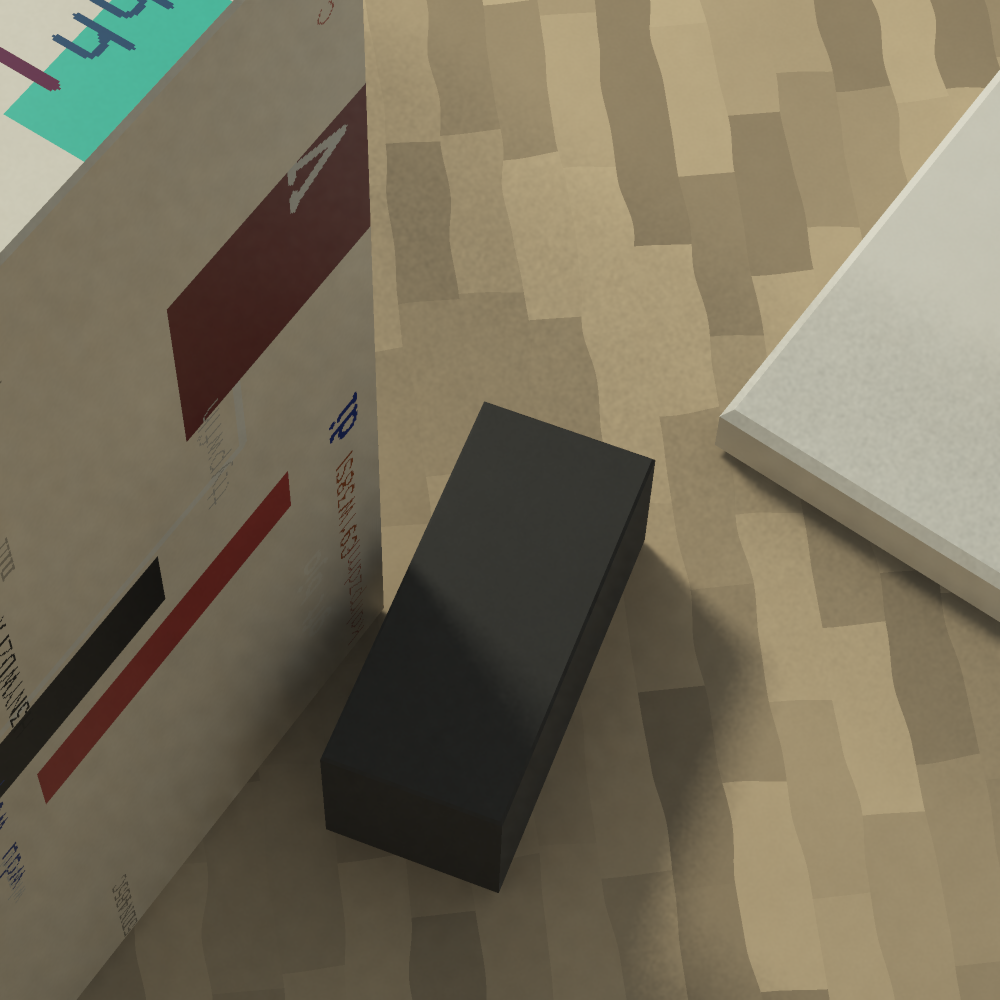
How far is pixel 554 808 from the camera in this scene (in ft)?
1.752

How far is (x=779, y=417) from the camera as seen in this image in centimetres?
55.9

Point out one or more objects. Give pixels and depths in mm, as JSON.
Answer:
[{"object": "block", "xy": [487, 647], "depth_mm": 514}]

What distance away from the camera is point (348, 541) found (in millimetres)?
512

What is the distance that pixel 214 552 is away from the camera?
1.494 feet

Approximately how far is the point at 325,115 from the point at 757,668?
185mm

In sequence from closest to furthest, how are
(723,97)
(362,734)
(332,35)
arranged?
(332,35) → (362,734) → (723,97)

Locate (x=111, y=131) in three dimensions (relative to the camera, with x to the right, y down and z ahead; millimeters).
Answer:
(-47, -45, 350)

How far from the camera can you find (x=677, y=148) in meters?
0.608

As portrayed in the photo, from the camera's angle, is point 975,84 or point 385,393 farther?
point 975,84

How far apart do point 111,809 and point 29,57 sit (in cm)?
16.1

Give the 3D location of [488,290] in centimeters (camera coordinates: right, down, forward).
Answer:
(-0.2, -4.3, 59.0)

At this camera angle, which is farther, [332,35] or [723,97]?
[723,97]

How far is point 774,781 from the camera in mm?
538

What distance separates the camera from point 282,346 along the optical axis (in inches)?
17.10

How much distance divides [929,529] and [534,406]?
3.31 inches

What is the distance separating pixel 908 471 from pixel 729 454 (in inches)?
1.50

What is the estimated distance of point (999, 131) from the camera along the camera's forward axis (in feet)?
1.948
